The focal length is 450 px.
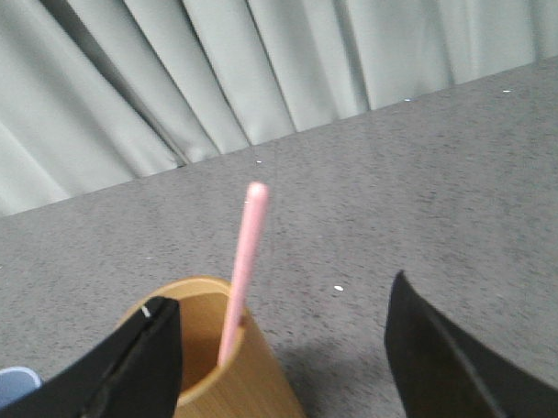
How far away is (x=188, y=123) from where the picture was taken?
0.643m

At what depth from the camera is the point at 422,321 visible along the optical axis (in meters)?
0.094

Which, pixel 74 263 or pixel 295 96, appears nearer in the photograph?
pixel 74 263

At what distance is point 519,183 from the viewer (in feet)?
1.412

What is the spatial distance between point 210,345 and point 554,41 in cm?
56.5

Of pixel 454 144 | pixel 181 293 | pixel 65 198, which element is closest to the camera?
pixel 181 293

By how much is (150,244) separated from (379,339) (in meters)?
0.316

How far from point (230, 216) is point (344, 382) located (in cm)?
26.4

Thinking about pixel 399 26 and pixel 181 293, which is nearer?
pixel 181 293

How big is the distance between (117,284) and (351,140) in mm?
337

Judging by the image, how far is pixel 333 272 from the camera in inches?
16.50

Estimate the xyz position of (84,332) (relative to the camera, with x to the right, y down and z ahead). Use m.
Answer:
(-0.200, 0.127, 0.469)

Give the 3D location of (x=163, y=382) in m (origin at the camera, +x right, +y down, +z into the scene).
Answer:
(-0.026, 0.039, 0.102)

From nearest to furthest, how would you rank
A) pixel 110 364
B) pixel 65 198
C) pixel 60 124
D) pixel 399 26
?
pixel 110 364 < pixel 399 26 < pixel 60 124 < pixel 65 198

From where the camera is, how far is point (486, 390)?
0.071 meters

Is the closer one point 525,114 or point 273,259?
point 273,259

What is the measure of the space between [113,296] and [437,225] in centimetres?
34.8

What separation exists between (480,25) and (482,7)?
0.81 inches

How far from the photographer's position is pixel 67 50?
22.09 inches

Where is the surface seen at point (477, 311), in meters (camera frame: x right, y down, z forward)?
(0.147, 0.076, 0.342)

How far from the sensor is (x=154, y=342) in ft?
0.314

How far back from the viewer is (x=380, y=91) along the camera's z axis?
2.014 ft

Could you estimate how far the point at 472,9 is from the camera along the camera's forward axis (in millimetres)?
542
